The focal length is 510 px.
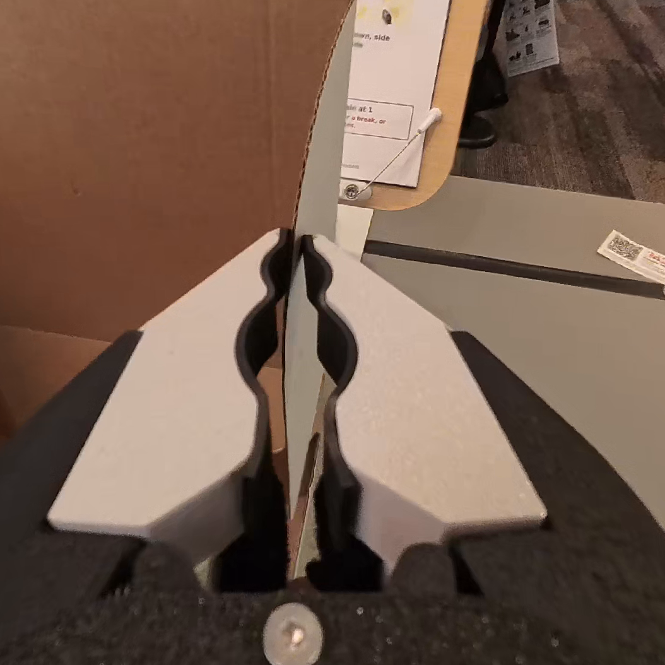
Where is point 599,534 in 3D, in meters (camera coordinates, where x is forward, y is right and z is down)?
(0.067, 0.032, 0.024)

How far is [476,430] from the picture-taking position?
0.079 metres

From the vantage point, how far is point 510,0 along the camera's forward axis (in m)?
2.055

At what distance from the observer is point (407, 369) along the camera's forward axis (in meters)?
0.089

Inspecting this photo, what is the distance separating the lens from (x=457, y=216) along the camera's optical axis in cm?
61.2

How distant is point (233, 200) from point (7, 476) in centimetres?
14.6

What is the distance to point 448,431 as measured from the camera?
0.258 feet

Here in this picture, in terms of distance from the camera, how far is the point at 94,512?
6.5 centimetres

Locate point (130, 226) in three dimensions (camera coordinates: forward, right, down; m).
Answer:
(0.219, -0.091, -0.049)

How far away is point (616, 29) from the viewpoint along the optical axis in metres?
2.924

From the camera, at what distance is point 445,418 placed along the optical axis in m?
0.081

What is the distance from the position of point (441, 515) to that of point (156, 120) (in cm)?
16.5

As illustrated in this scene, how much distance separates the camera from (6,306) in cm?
29.1

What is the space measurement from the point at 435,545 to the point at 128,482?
4.0 centimetres

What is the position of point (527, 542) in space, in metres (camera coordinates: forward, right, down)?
(0.066, 0.023, 0.025)
